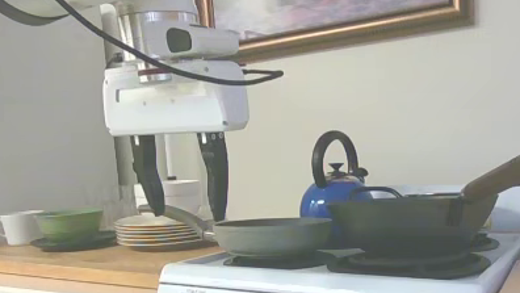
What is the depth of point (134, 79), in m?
0.592
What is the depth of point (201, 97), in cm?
54.7
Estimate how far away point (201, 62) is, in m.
0.526
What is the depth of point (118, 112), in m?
0.619
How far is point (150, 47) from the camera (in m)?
0.538
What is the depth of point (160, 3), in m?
0.534
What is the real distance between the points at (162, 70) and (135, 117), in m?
0.077
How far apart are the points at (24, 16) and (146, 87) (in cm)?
13.2
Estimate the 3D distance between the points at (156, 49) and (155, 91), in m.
0.058
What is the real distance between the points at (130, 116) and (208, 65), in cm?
14.3
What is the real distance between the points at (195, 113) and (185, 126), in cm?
2.1
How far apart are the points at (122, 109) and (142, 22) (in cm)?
11.8
